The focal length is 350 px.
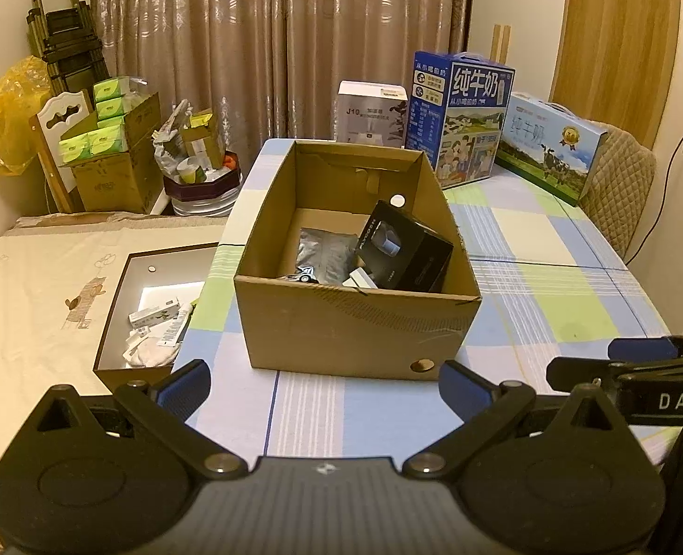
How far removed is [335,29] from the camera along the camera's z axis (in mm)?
1301

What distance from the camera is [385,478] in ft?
0.181

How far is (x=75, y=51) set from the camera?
107.1cm

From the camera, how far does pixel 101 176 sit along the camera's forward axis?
0.972 metres

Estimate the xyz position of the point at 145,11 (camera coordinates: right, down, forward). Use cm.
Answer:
(-96.6, -134.6, 114.3)

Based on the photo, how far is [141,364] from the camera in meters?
0.597

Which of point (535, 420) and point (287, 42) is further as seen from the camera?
point (287, 42)

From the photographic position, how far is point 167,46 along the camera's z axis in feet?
4.267

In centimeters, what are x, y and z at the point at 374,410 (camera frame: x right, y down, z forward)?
(3.5, 13.6, 33.7)

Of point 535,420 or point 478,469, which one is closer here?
point 478,469

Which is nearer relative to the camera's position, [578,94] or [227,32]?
[578,94]

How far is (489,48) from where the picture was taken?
1.060m

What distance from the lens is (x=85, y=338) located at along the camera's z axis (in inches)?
26.31

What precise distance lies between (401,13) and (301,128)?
2.540 ft

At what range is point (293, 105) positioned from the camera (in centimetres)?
153.4

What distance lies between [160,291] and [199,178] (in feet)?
1.720

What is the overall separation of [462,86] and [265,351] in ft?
1.843

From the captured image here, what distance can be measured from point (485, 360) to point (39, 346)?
0.979 metres

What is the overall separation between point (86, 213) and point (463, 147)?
128.9 cm

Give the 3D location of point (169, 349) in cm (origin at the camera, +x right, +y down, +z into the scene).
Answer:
(-34.6, 14.7, 63.1)

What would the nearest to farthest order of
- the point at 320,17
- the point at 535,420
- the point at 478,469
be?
the point at 478,469
the point at 535,420
the point at 320,17

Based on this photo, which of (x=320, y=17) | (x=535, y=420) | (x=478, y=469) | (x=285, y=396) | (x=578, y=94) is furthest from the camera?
(x=320, y=17)

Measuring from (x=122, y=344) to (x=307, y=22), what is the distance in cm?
151.9
